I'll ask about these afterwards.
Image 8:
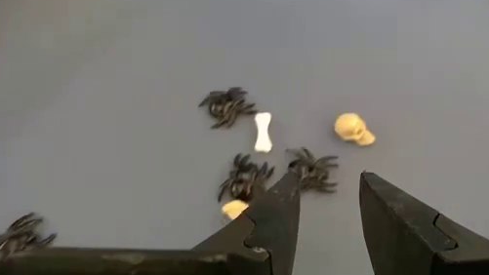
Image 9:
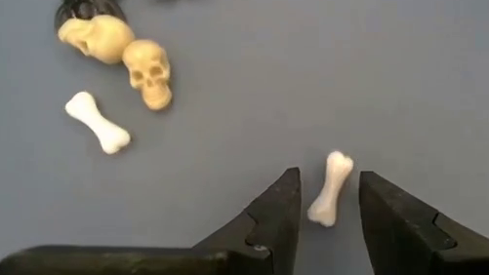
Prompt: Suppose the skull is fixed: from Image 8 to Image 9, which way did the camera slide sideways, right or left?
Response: right

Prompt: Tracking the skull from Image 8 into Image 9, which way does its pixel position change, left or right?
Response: left

